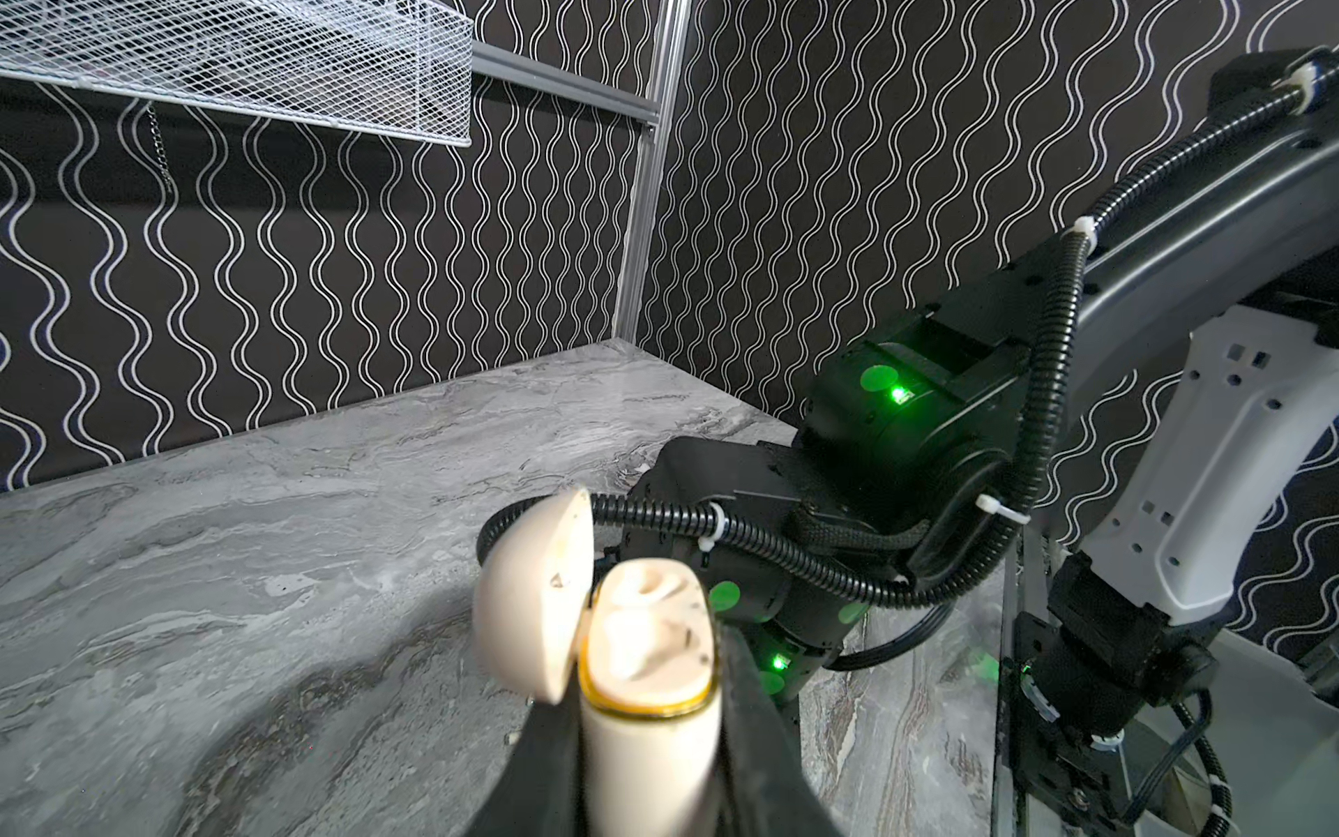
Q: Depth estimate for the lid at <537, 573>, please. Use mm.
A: 72 millimeters
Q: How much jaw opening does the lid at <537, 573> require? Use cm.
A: 1.7 centimeters
